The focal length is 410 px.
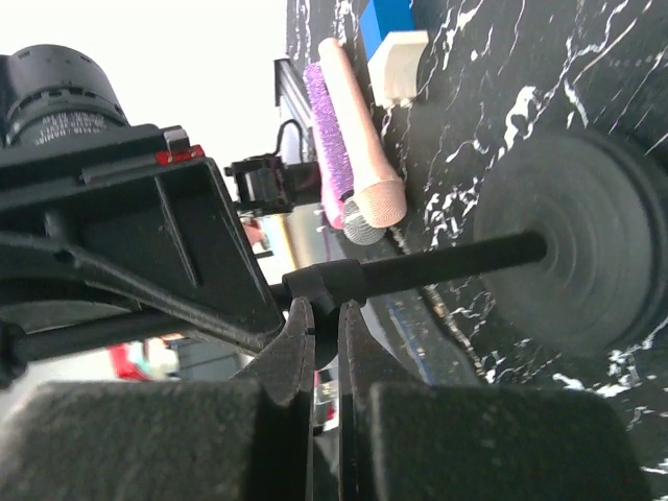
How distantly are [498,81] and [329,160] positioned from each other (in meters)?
0.244

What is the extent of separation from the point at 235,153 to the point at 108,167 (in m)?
0.767

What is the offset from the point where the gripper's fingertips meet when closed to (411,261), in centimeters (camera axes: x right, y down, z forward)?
(3.6, -1.7, 3.2)

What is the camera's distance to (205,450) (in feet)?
0.100

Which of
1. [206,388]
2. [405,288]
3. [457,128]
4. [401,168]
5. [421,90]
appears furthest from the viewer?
[401,168]

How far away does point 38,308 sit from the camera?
0.529 ft

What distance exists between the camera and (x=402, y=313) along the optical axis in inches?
18.56

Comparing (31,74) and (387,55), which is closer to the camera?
(31,74)

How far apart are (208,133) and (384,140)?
53.0 centimetres

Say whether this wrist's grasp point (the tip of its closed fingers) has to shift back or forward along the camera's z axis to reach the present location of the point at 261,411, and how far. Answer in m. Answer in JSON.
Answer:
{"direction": "back", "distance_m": 0.114}

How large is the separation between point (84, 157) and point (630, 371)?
10.79 inches

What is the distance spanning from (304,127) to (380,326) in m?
0.368

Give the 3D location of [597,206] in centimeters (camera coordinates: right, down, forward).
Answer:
(12.0, -2.2, 18.5)

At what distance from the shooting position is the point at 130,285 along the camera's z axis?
0.145 meters

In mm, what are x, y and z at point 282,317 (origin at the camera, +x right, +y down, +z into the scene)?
(-19, 23, 151)

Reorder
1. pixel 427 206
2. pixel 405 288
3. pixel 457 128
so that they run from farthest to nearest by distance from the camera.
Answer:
pixel 427 206, pixel 457 128, pixel 405 288

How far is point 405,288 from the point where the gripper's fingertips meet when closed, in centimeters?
4.6

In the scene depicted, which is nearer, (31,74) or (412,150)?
(31,74)

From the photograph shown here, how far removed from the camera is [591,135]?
7.56 inches

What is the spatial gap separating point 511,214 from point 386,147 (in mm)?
206

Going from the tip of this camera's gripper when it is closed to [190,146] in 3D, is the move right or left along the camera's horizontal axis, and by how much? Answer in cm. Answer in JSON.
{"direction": "left", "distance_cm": 6.0}

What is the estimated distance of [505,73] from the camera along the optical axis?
0.248 meters

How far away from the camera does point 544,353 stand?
0.266 m

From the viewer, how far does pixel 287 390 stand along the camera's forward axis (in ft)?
0.235

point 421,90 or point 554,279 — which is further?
point 421,90

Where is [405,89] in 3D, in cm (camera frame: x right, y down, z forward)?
(5.9, -13.8, 34.1)

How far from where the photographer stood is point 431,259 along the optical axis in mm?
184
